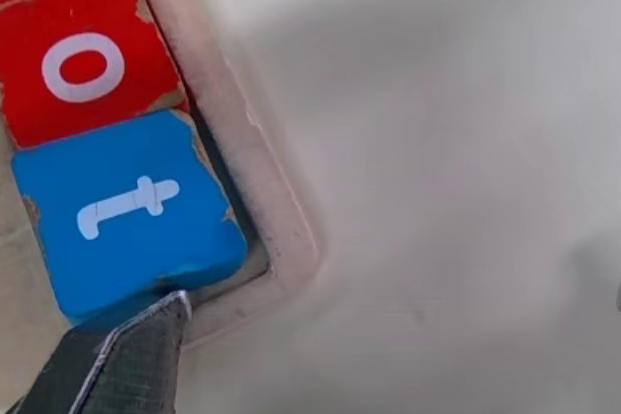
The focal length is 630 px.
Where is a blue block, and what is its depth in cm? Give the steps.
Pixel: (130, 205)
Edge pixels: (40, 239), (221, 187)
Apparent size = sqrt((221 - 40)^2 + (239 - 187)^2) = 188 px
True size ≈ 3.1 cm
Distance = focal length * true size / apparent size = 630 * 3.1 / 188 = 10.4 cm
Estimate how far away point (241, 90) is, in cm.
12.2
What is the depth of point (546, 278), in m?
0.120
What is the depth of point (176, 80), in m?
0.114
